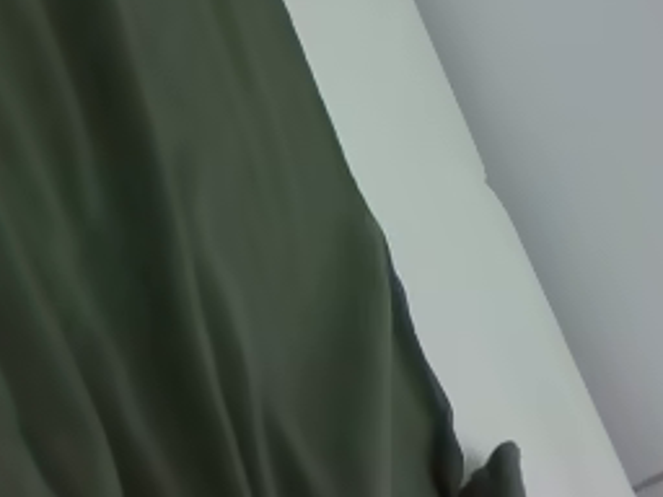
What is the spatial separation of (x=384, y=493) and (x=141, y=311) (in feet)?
0.330

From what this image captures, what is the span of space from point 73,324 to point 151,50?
0.555 ft

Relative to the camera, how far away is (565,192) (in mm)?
1015

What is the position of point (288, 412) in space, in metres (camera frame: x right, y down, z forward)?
(-0.012, 0.047, 0.458)

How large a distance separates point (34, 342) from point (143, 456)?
0.137 feet

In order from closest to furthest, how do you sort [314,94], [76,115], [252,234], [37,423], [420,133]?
[37,423] → [76,115] → [252,234] → [314,94] → [420,133]

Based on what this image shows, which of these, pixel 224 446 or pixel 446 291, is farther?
pixel 446 291

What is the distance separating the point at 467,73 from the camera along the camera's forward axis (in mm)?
1060

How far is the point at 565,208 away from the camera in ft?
3.323

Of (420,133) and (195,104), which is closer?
(195,104)

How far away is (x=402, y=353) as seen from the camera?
605 millimetres

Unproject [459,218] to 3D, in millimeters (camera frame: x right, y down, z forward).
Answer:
(69, -16, 854)

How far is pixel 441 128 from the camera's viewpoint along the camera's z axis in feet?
3.073

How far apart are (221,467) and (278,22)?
0.349m

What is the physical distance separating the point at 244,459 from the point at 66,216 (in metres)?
0.077

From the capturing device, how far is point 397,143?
0.809 m

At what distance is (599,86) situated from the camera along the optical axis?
1020mm

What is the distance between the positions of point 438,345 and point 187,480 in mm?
325

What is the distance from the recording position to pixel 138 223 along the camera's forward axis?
1.374 feet

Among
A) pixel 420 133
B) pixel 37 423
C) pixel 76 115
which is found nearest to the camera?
pixel 37 423

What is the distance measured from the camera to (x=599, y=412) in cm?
97.8

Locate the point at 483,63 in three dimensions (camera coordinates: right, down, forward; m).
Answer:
(0.102, -0.125, 1.057)

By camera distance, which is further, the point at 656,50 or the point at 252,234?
the point at 656,50
